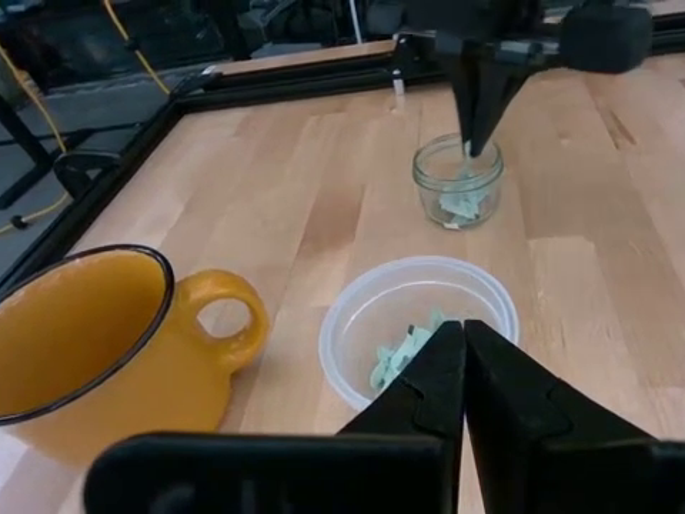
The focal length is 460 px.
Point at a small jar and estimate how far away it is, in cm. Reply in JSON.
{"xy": [455, 179], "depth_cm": 36.0}
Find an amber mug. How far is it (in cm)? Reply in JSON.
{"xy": [89, 364], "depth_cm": 28.3}
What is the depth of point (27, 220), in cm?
213.4
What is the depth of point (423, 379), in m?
0.075
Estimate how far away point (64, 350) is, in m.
0.271
